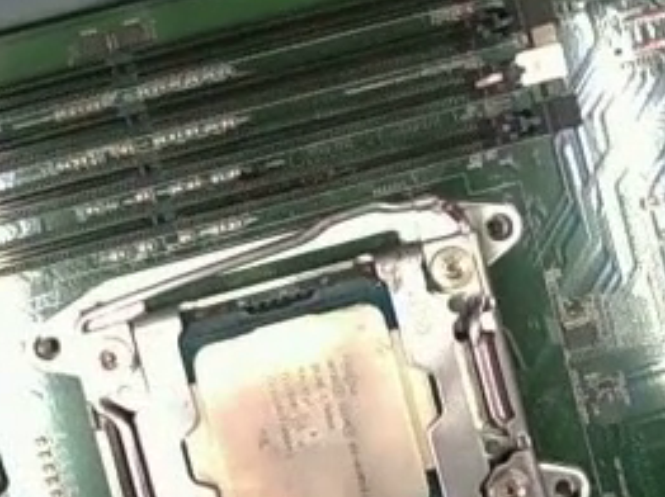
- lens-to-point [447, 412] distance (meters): 0.204
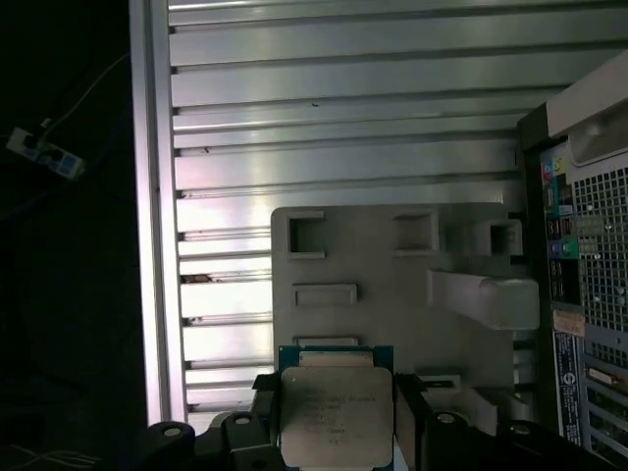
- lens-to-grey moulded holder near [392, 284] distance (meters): 0.353
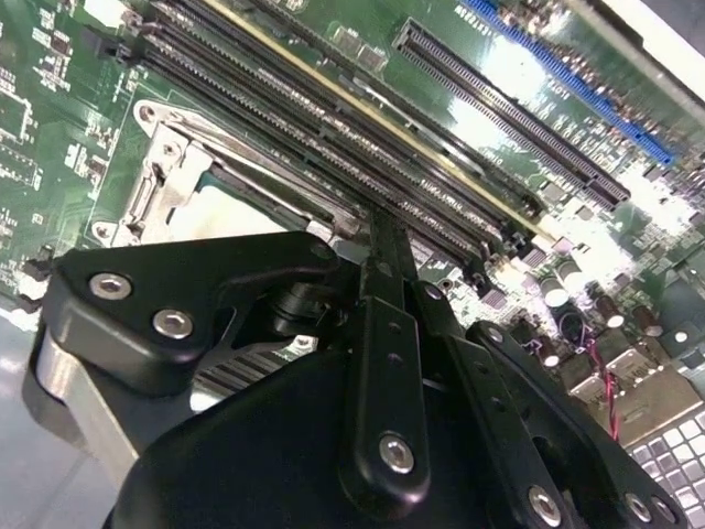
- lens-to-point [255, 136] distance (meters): 0.150
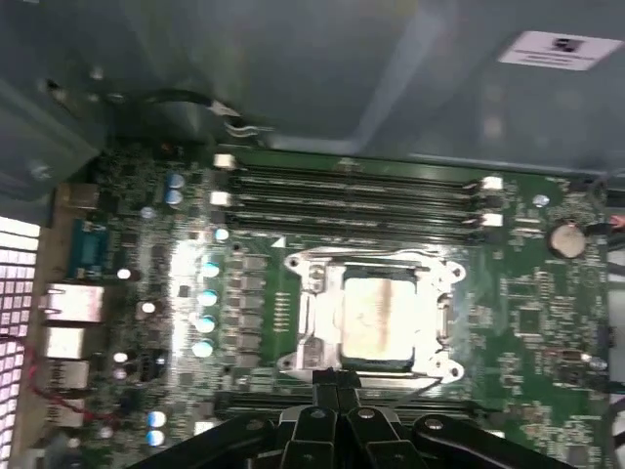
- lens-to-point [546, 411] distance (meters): 0.222
